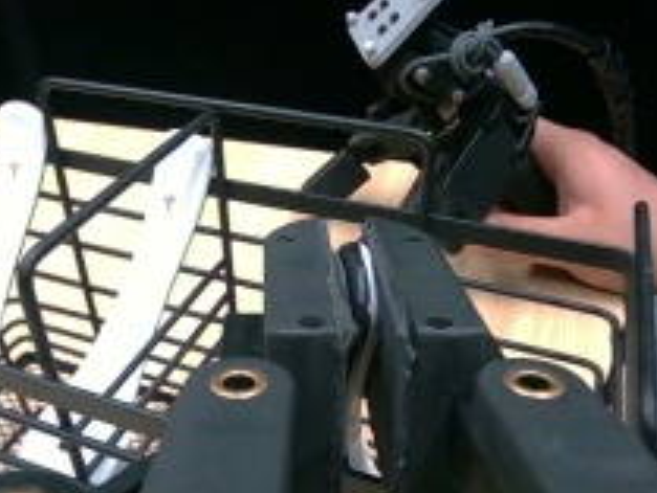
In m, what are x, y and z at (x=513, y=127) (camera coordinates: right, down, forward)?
(0.083, -0.054, 0.315)

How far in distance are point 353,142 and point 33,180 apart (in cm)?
22.2

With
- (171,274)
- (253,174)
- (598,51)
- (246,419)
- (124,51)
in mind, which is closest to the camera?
(246,419)

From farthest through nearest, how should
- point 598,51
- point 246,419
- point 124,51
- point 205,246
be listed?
point 124,51 → point 205,246 → point 598,51 → point 246,419

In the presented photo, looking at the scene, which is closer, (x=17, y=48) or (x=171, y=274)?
(x=171, y=274)

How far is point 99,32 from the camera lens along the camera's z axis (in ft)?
4.07

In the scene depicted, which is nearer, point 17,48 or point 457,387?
point 457,387

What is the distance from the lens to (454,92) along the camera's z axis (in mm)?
303

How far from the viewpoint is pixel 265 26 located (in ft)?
3.56

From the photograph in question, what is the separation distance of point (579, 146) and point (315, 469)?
288mm

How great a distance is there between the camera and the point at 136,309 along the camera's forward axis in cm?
18.1

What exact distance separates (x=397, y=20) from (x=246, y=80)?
2.929ft

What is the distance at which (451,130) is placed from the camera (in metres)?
0.32

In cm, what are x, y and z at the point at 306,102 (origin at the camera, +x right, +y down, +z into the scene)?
(-3.8, -23.6, 112.9)

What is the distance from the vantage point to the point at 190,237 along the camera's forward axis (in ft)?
0.59

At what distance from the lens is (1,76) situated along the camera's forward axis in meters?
1.41

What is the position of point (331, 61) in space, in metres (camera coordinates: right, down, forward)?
(0.003, -0.287, 1.072)

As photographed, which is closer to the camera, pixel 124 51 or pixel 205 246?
pixel 205 246

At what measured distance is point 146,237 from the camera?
0.609ft

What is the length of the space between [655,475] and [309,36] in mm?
1063

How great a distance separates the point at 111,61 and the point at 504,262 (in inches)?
42.60

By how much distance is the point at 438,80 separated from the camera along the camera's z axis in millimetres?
298

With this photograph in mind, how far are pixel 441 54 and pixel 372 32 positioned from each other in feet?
0.11
